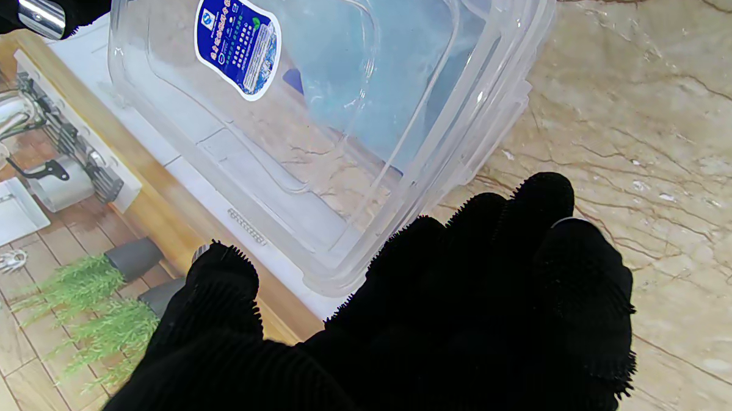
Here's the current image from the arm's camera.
**Question:** If you measured from the camera, would the surface at (679, 46) or the surface at (637, 153) be closer?
**Answer:** the surface at (679, 46)

**Question:** distance from the surface at (497, 132) to the surface at (154, 161), in inches?
**Answer:** 19.4 inches

**Question:** Report the depth value at the surface at (497, 132). Give it in inches.
**Answer:** 9.3 inches

**Question:** What's the depth to the surface at (91, 323), in inches?
**Answer:** 13.4 inches

**Question:** Is the surface at (154, 161) nearer the camera than the surface at (683, 402) is? Return a boolean.
**Answer:** false

**Question:** How far from the camera would you say the surface at (650, 372) is, in inches?
**Answer:** 10.3 inches

**Question:** The surface at (637, 153) to the surface at (679, 46), how far, in inches?
**Answer:** 2.2 inches

